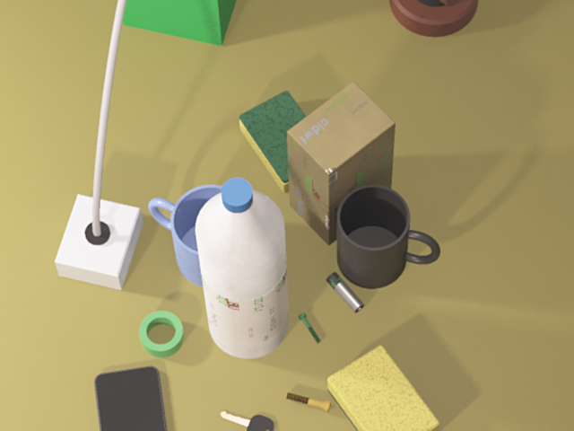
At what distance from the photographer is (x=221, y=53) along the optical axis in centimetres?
227.0

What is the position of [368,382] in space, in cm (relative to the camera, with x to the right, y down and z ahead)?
(8.6, 17.7, 204.9)

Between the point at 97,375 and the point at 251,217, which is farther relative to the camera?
the point at 97,375

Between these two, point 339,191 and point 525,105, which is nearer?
point 339,191

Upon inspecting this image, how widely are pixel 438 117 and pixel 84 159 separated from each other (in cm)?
40.8

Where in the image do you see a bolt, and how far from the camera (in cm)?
[309,401], 206.4 cm

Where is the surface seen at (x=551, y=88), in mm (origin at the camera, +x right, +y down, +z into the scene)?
(305, -147, 2240)

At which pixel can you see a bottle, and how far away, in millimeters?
[244, 270], 1895 millimeters

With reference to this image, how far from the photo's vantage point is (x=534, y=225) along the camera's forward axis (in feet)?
7.09

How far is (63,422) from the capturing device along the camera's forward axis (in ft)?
6.79

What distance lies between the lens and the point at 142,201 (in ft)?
7.17

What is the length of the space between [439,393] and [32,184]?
1.706 ft

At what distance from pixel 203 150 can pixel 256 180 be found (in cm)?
7.2

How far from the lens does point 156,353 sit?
6.859ft

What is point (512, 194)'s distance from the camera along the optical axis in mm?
2180

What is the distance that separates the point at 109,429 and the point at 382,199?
15.07 inches

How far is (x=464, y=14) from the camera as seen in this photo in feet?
7.38

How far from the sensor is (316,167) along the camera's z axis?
79.52 inches

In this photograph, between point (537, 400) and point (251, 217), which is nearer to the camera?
point (251, 217)
